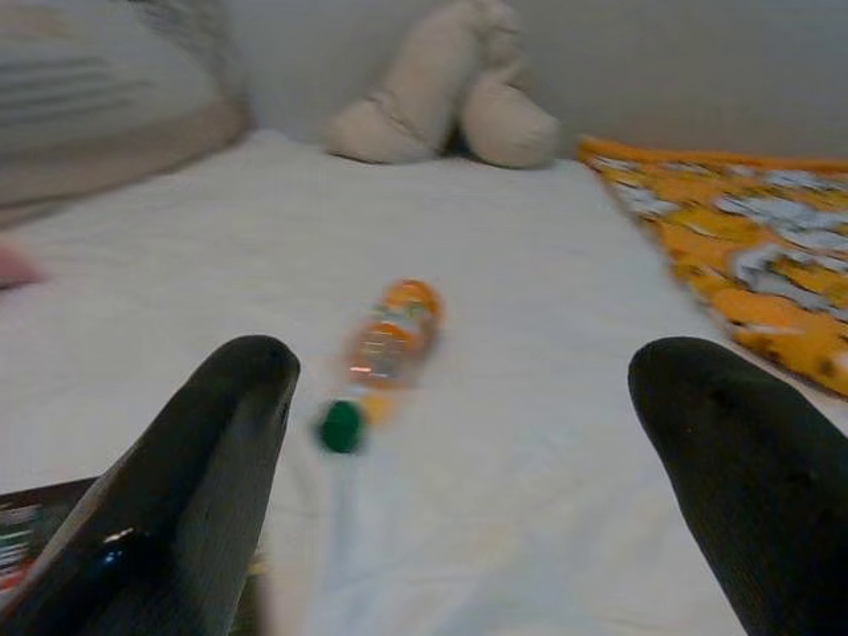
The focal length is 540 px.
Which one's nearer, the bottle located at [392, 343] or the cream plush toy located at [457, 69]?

bottle

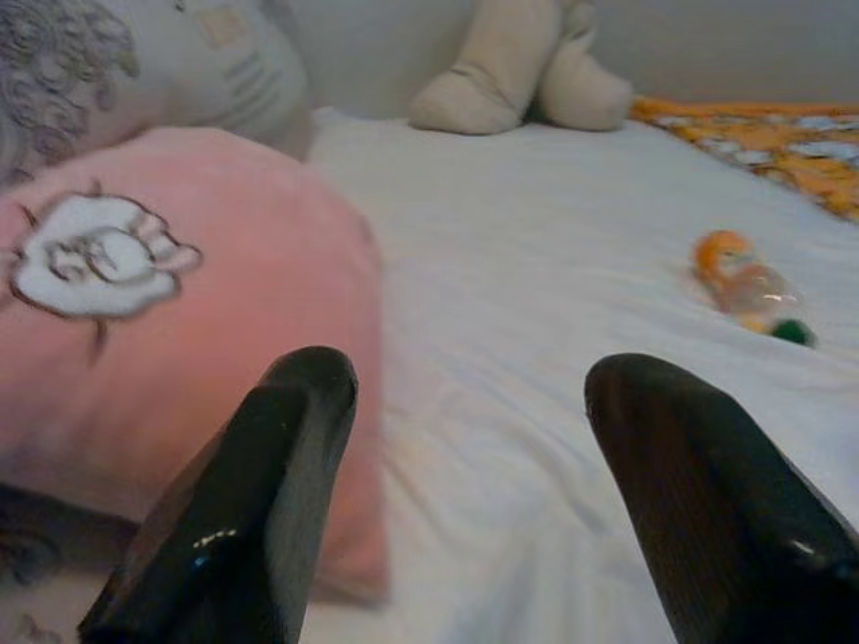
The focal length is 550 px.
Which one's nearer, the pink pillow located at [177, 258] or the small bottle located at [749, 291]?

pink pillow

